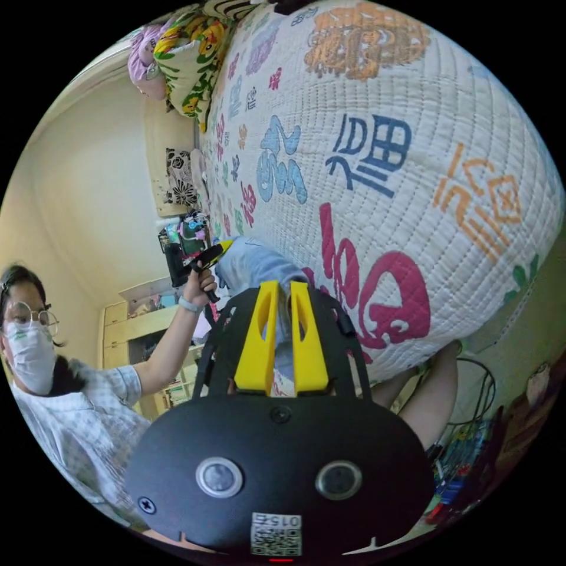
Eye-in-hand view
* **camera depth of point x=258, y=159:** 24.6 cm
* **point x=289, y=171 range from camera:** 18.4 cm
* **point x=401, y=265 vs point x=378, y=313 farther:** point x=378, y=313
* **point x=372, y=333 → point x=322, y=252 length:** 10.4 cm
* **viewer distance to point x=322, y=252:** 18.6 cm
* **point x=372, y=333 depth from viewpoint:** 14.4 cm
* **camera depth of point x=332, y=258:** 17.5 cm
